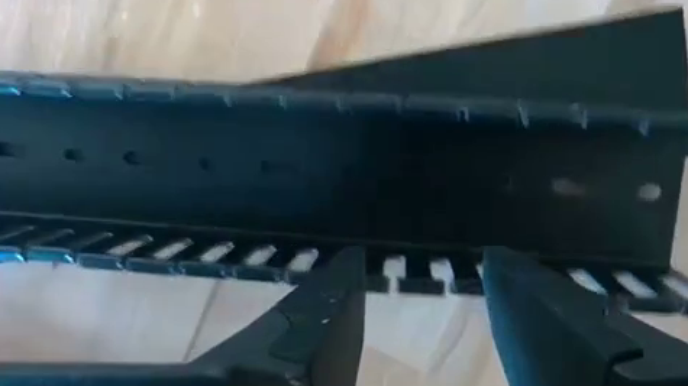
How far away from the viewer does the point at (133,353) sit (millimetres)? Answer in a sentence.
The estimated depth of the point at (133,353) from the camera is 198 millimetres.
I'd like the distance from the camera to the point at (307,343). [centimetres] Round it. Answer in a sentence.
From the viewpoint of this photo, the point at (307,343) is 6 centimetres away.
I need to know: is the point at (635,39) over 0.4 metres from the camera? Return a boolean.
false
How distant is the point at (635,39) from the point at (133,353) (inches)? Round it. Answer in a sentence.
The vector from the point at (133,353) to the point at (635,39) has a length of 9 inches.
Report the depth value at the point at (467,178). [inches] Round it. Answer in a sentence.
In this image, the depth of the point at (467,178) is roughly 7 inches.
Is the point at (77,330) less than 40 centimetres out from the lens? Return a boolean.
true
